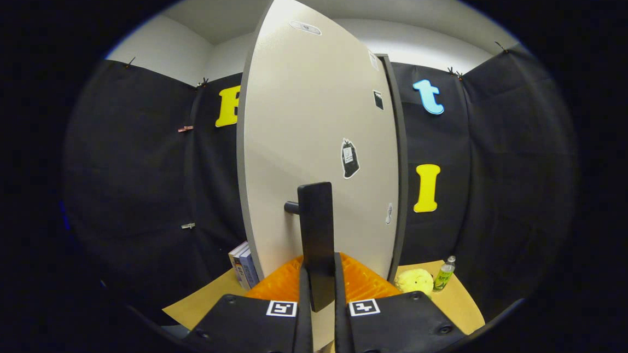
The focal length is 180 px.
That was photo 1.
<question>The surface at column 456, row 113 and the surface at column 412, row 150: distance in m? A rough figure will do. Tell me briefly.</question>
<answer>Around 0.44 m.</answer>
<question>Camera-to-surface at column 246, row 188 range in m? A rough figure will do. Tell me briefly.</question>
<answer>That's 0.12 m.</answer>
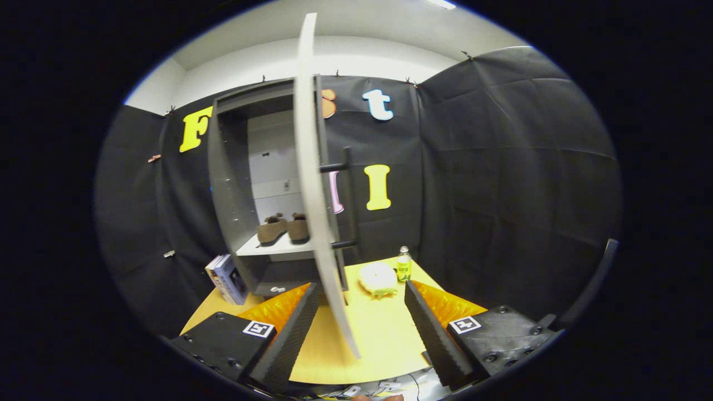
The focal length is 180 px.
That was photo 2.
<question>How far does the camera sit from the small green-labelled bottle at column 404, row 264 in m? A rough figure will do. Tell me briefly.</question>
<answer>0.71 m.</answer>
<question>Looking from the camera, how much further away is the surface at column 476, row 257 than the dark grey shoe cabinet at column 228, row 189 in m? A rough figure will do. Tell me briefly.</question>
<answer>Estimated 0.26 m.</answer>
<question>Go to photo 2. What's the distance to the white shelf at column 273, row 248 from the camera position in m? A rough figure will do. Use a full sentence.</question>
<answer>The camera is 0.54 m from the white shelf at column 273, row 248.</answer>
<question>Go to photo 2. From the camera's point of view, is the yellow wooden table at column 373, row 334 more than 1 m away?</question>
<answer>Nope</answer>
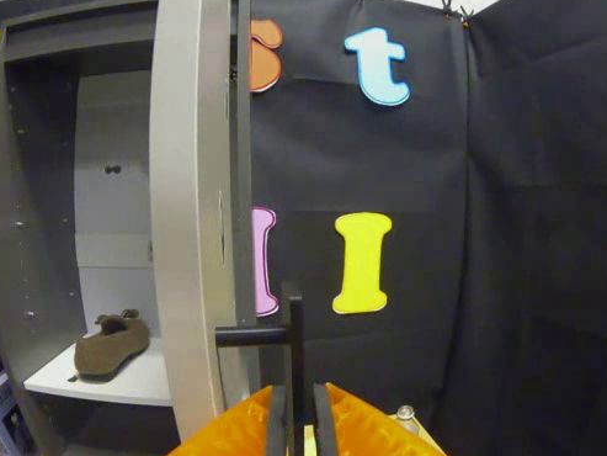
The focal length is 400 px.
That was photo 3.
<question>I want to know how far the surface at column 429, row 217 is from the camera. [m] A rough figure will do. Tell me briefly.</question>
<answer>Looks like 1.06 m.</answer>
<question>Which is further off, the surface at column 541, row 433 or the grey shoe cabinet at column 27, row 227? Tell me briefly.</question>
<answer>Probably the surface at column 541, row 433.</answer>
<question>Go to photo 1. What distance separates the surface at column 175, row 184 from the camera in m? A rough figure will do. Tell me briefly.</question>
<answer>Close to 0.88 m.</answer>
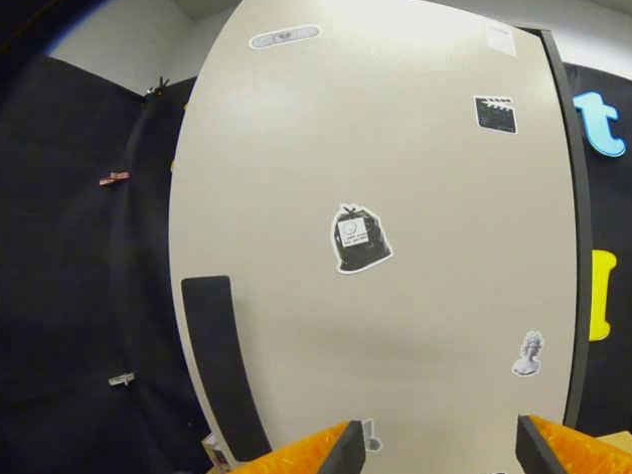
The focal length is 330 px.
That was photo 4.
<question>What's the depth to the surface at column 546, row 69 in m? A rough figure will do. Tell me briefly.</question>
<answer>The surface at column 546, row 69 sits about 0.25 m away.</answer>
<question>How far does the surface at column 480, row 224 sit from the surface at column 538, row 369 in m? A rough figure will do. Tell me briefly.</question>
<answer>0.16 m</answer>
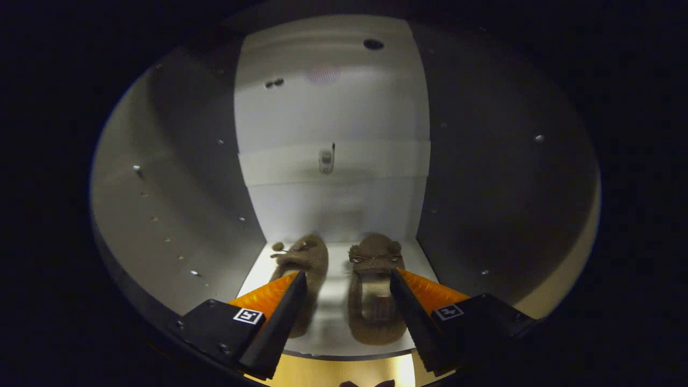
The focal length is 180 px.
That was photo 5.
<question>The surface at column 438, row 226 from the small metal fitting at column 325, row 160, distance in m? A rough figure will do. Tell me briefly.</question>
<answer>I get 0.22 m.</answer>
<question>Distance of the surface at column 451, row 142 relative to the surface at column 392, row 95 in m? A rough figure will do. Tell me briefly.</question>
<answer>Looks like 0.13 m.</answer>
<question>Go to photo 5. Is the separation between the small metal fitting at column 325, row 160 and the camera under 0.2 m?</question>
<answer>Nope</answer>
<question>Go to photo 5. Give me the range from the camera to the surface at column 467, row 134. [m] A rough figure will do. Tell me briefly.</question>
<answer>About 0.16 m.</answer>
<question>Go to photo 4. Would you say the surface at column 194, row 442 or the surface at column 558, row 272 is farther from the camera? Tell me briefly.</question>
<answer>The more distant is the surface at column 194, row 442.</answer>
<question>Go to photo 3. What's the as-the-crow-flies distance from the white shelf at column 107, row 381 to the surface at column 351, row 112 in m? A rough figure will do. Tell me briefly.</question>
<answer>About 0.88 m apart.</answer>
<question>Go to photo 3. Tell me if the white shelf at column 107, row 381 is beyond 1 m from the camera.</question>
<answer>Nope</answer>
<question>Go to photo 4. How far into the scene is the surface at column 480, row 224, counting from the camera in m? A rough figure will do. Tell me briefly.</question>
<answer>Roughly 0.22 m from the viewpoint.</answer>
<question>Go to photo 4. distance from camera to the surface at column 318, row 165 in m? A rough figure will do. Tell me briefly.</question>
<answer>Estimated at 0.22 m.</answer>
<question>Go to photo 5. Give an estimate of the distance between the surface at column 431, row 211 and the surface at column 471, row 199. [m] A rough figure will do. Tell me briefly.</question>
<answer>Somewhere around 0.12 m.</answer>
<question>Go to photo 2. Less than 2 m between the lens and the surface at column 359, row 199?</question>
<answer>Yep</answer>
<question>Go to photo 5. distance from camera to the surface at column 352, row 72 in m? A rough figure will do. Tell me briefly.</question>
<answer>Approximately 0.21 m.</answer>
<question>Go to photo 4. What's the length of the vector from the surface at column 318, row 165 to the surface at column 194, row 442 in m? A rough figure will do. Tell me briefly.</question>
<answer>That's roughly 1.12 m.</answer>
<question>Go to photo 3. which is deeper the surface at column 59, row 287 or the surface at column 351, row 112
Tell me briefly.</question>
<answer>That would be the surface at column 351, row 112.</answer>
